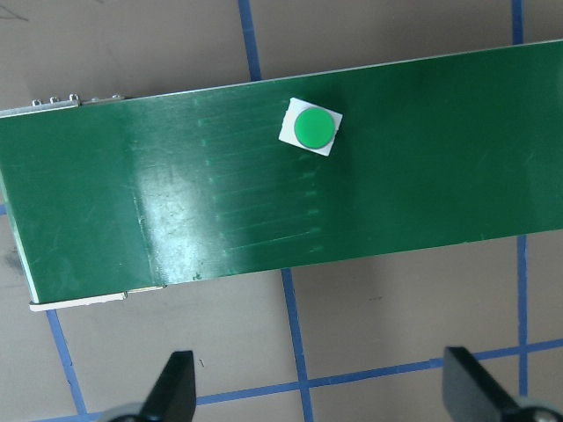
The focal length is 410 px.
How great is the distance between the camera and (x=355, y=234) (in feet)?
1.098

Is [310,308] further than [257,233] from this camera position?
Yes

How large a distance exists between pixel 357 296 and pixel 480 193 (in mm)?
159

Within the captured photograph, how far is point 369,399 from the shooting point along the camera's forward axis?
44.5 centimetres

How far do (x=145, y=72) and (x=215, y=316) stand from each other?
0.801 feet

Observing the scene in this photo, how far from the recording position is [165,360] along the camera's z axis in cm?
42.6

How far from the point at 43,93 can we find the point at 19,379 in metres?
0.296

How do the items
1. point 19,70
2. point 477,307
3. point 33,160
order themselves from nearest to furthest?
point 33,160 → point 19,70 → point 477,307

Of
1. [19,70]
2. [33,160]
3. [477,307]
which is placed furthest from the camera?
[477,307]

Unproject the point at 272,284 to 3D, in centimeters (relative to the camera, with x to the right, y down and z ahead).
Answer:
(-1.4, 7.7, 41.2)

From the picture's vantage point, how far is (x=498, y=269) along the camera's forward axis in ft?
1.369

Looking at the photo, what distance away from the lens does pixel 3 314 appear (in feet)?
1.339

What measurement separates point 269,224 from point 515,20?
289 millimetres

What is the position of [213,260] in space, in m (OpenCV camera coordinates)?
(-0.060, 0.043, 0.333)

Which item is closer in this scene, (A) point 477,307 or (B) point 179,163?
(B) point 179,163

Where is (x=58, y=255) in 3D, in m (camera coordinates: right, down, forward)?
(-0.184, 0.038, 0.327)

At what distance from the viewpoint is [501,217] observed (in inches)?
13.32

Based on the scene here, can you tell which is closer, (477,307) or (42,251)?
(42,251)

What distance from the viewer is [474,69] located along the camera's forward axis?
1.028ft

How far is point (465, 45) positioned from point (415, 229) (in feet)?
0.584

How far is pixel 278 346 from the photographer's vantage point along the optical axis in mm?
427

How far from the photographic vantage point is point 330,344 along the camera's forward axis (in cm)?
42.9

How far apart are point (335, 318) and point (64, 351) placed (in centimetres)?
28.2
